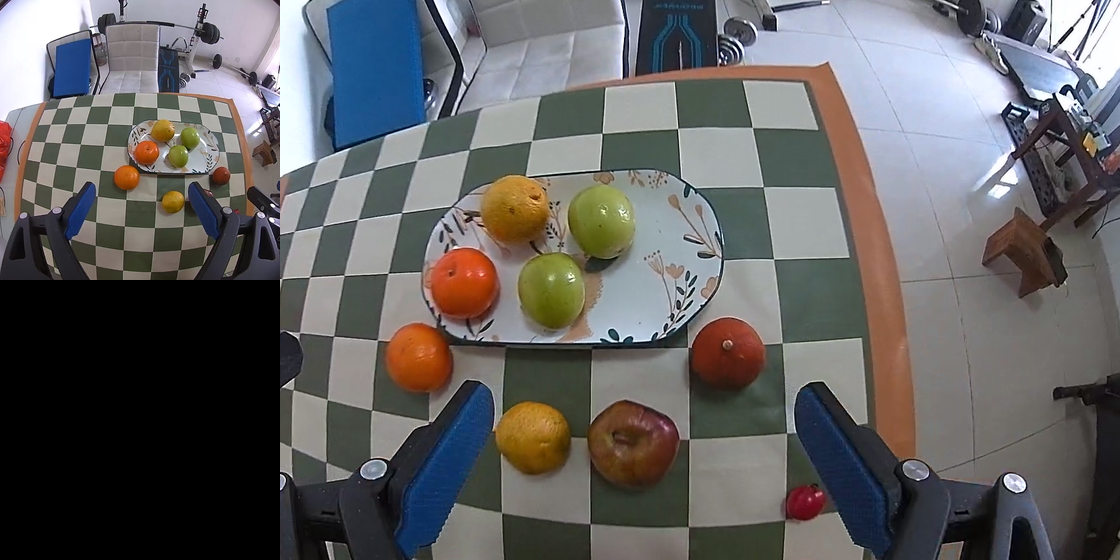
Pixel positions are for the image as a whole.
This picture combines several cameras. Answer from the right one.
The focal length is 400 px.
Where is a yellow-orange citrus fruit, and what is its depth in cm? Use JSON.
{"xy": [514, 208], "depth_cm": 30.4}
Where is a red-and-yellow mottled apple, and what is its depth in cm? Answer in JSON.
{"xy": [635, 441], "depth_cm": 24.6}
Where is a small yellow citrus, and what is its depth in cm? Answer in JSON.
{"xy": [534, 438], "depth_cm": 25.6}
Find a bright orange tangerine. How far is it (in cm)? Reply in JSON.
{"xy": [465, 282], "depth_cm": 29.6}
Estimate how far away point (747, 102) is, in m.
0.394
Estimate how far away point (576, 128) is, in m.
0.403
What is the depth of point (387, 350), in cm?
29.5
